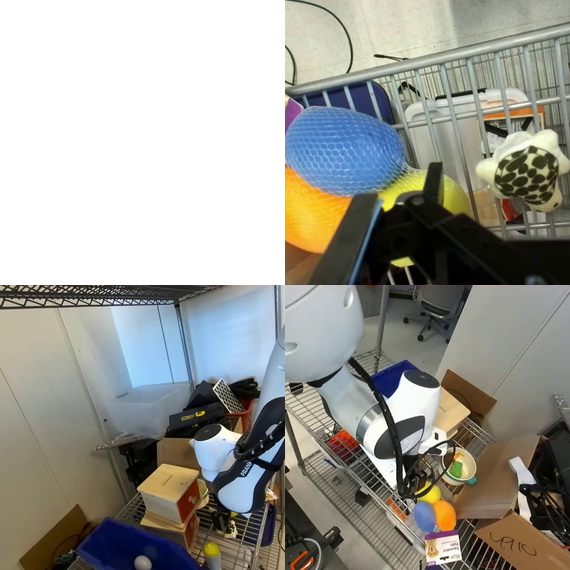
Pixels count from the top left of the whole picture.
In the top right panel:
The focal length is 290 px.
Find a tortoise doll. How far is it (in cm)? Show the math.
Position in the image: (525, 174)
Edge pixels: (504, 140), (561, 203)
Size in pixels = √((561 − 504)² + (203 − 140)²) = 85 px
True size ≈ 6.2 cm
Depth = focal length × true size ÷ size in pixels = 290 × 6.2 ÷ 85 = 21.2 cm
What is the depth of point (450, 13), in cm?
86.5
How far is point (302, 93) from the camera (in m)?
0.23
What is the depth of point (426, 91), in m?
0.92
